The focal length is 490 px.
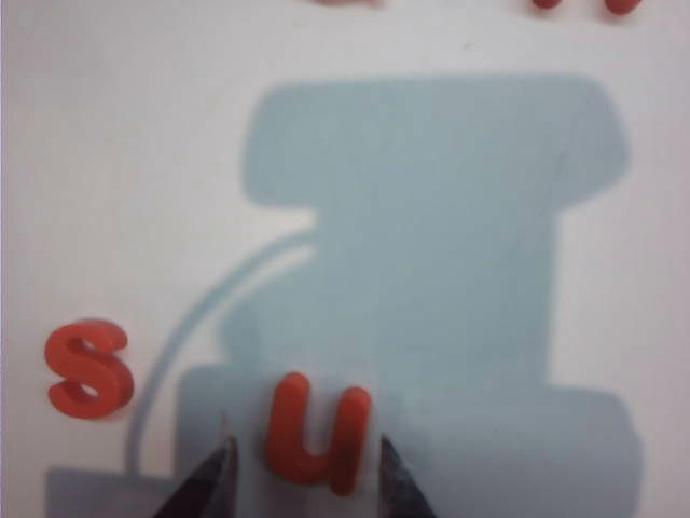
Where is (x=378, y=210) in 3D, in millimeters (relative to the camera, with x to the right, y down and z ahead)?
(6, -10, 109)

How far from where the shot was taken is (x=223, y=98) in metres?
0.11

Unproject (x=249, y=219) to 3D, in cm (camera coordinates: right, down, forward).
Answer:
(-2.4, -0.9, 11.4)

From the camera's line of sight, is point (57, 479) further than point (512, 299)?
Yes

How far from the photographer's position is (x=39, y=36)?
0.390ft

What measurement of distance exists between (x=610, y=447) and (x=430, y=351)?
0.04 metres

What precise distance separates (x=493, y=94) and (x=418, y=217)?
0.03 metres

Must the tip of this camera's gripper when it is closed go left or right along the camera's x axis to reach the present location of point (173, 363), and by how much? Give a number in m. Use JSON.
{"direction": "left", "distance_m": 0.034}

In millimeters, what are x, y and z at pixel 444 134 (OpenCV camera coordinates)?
(20, -27, 106)

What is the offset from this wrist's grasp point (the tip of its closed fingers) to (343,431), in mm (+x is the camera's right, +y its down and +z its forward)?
(7, 2, 15)

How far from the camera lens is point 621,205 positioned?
3.99 inches

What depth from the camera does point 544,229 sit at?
0.10m

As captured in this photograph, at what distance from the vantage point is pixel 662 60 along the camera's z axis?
0.10m

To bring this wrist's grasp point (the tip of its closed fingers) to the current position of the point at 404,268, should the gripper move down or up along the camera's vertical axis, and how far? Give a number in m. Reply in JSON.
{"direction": "up", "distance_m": 0.035}

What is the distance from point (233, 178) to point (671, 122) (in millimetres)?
93

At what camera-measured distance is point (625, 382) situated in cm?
10.3

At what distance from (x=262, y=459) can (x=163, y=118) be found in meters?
0.08

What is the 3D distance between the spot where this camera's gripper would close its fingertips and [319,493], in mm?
27

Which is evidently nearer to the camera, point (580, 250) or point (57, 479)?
point (580, 250)

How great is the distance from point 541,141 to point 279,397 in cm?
8.0

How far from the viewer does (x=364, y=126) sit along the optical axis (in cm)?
10.8

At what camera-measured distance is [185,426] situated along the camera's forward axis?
0.392ft

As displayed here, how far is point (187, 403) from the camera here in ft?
0.39
